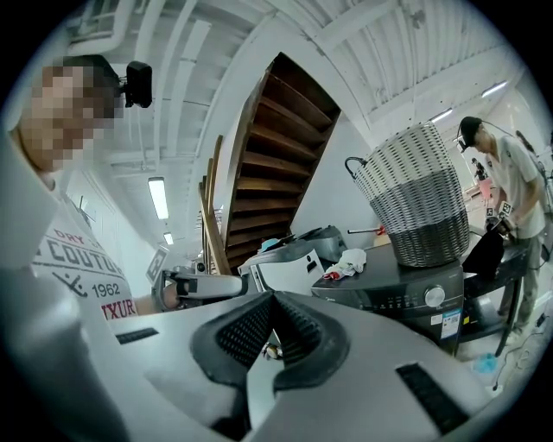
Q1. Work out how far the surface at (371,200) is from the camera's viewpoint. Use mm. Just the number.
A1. 460

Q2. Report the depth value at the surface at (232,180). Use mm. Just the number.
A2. 1199

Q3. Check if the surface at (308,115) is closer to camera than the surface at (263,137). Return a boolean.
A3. False

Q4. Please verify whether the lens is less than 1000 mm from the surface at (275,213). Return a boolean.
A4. False

